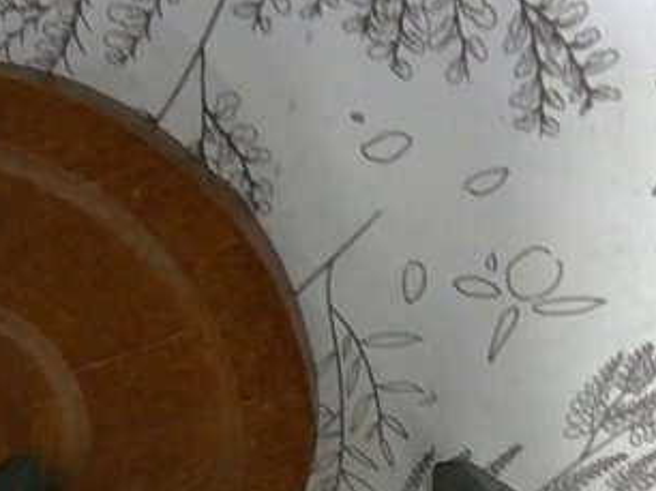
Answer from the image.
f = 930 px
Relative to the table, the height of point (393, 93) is 0.0 centimeters.
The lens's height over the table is 13.6 centimeters.
